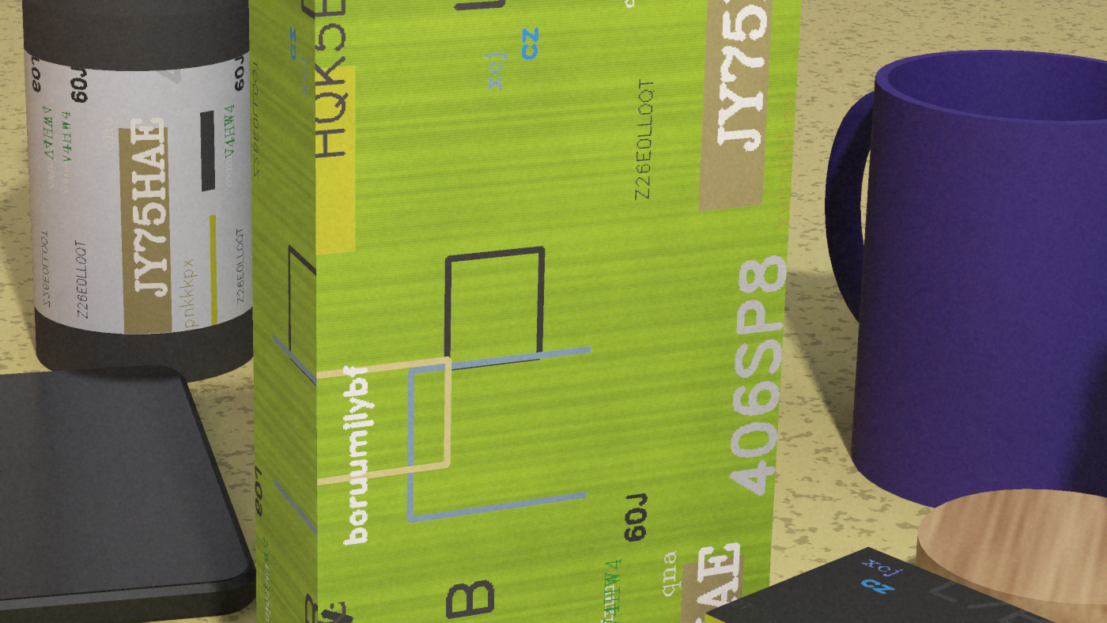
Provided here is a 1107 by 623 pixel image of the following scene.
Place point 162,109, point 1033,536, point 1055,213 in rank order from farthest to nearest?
point 162,109 > point 1055,213 > point 1033,536

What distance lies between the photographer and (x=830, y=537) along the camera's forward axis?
63.4 cm

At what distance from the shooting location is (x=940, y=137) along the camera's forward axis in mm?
626

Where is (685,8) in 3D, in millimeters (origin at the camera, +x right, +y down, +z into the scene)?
(24, -54, 477)

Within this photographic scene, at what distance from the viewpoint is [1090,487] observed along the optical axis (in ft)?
2.128

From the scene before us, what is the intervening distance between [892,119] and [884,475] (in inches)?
3.53

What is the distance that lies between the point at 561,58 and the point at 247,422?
250 millimetres

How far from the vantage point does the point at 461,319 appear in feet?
1.570

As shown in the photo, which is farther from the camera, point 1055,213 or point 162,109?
point 162,109

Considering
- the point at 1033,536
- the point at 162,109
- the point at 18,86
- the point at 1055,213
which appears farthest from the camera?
the point at 18,86

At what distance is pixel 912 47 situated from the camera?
1126 millimetres

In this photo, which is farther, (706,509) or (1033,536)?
(1033,536)

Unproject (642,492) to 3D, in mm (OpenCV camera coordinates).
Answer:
(17, 34, 505)

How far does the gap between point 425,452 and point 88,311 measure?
0.252 m

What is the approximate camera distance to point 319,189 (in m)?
0.460

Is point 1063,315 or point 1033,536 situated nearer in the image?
point 1033,536

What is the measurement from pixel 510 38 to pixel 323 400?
7.2 centimetres

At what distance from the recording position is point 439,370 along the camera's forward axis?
0.480 metres

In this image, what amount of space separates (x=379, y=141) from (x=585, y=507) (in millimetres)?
85

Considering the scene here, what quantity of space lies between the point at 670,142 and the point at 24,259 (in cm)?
38.4

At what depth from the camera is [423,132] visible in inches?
18.28

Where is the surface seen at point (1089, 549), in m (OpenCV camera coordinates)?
(0.115, 0.051, 0.575)

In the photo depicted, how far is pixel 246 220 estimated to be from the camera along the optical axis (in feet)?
2.382
